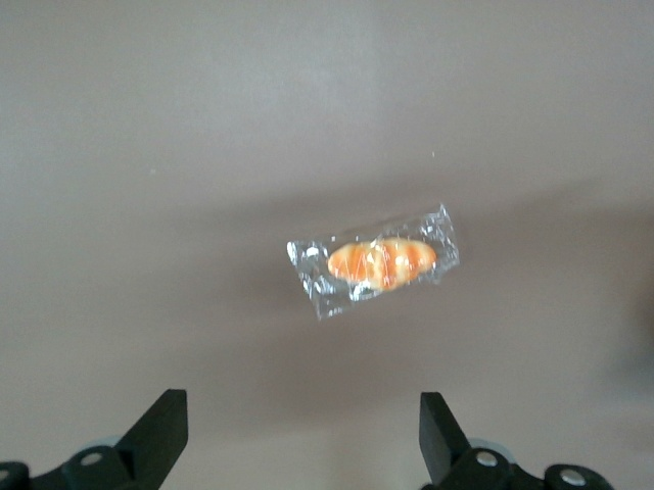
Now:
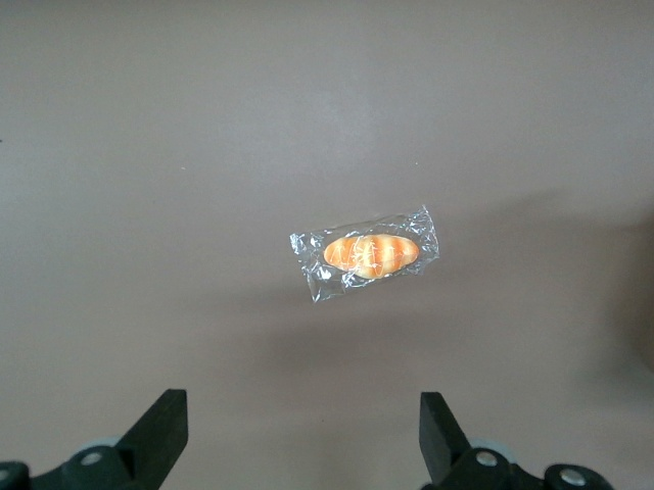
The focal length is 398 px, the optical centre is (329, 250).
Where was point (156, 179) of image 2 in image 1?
[120, 184]
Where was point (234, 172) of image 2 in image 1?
[215, 172]
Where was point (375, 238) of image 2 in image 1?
[387, 246]
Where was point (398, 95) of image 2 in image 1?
[413, 71]
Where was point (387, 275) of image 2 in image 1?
[401, 285]
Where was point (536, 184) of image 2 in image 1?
[571, 175]
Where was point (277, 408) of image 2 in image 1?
[281, 423]
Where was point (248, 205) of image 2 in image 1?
[236, 211]
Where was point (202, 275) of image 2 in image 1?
[187, 292]
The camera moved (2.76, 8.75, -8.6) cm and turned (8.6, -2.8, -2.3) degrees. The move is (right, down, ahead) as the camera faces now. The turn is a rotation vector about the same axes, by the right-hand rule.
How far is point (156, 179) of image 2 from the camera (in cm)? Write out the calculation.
Same point in image 1: (120, 184)
Lens distortion: small
With the camera's turn undone = (120, 184) rotated by (-8.6, 2.8, 2.3) degrees = (149, 238)
Disparity in y = 238 - 179 = 59 px
Pixels from centre = 238 - 250 = -12 px
Depth = (focal length * move down - pixels from centre * move ahead) / disparity = (398 * 8.75 - (-12) * (-8.6)) / 59 = (3482.5 - 103.2) / 59 = 3379.3 / 59 = 57.3 cm
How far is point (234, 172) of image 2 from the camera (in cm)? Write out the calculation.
Same point in image 1: (215, 172)
Lens distortion: small
With the camera's turn undone = (215, 172) rotated by (-8.6, 2.8, 2.3) degrees = (240, 229)
Disparity in y = 229 - 172 = 57 px
Pixels from centre = 229 - 250 = -21 px
Depth = (focal length * move down - pixels from centre * move ahead) / disparity = (398 * 8.75 - (-21) * (-8.6)) / 57 = (3482.5 - 180.6) / 57 = 3301.9 / 57 = 57.9 cm
